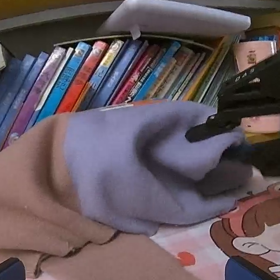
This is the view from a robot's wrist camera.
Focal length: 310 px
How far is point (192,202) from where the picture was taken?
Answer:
about 31.1 cm
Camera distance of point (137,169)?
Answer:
about 26.1 cm
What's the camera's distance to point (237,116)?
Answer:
about 25.7 cm
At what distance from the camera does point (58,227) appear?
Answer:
about 27.7 cm
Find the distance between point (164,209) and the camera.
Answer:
about 29.4 cm
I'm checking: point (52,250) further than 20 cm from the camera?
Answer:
yes
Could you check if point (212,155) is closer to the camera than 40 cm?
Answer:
yes
